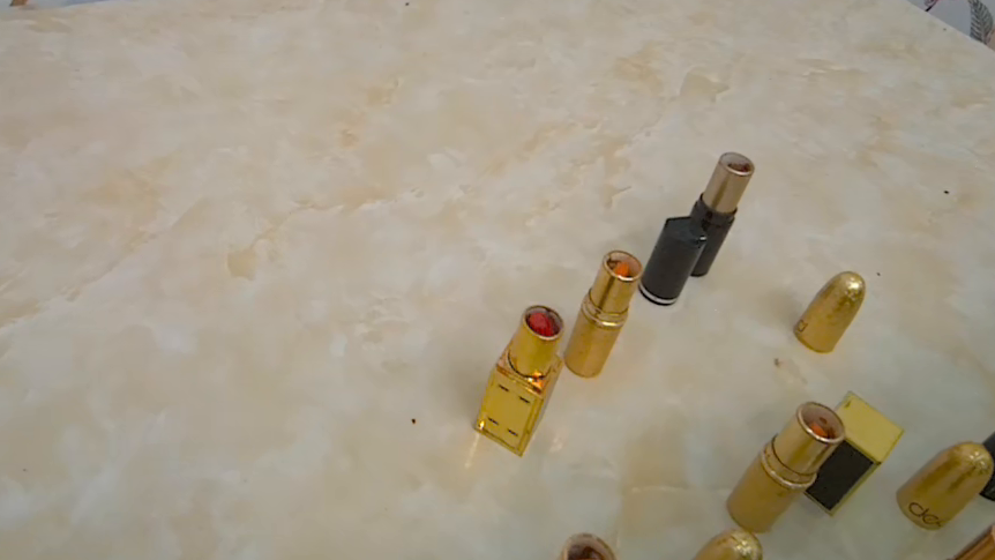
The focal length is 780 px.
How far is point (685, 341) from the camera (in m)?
0.380
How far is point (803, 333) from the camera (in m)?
0.386
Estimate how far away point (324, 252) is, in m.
0.393
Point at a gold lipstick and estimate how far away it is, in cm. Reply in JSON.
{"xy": [601, 316], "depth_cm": 33.4}
